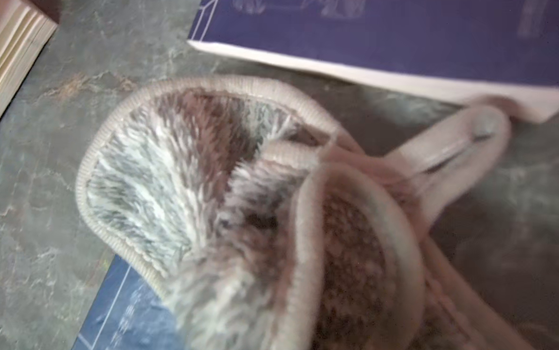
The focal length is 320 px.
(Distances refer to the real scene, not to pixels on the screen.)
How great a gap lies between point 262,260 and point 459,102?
0.254ft

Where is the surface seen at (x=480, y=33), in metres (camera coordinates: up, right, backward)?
(0.036, 0.054, -0.089)

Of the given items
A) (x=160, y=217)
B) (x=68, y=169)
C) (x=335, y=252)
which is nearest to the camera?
(x=335, y=252)

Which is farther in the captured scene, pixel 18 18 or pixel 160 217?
pixel 18 18

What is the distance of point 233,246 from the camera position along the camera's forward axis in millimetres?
73

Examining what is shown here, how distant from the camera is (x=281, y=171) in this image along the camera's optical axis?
0.290 ft

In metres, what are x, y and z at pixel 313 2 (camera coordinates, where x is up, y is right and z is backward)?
(0.061, 0.012, -0.117)

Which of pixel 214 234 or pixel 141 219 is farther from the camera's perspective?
pixel 141 219

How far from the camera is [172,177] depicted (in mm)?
95

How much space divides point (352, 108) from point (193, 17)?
0.303 ft

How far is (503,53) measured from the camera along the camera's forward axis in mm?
86

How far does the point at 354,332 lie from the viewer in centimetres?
7.8

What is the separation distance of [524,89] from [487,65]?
10 millimetres

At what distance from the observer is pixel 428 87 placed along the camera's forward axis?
0.330 feet

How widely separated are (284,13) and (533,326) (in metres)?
0.119

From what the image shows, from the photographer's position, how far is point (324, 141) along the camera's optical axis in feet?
0.317

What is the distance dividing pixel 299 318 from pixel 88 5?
21.1 cm

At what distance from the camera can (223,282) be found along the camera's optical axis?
0.225 feet

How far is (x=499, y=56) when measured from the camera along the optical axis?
8.6 cm

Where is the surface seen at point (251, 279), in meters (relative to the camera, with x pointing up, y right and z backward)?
(-0.020, -0.006, -0.067)

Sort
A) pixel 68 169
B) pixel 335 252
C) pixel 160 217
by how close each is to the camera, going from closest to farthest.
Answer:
1. pixel 335 252
2. pixel 160 217
3. pixel 68 169
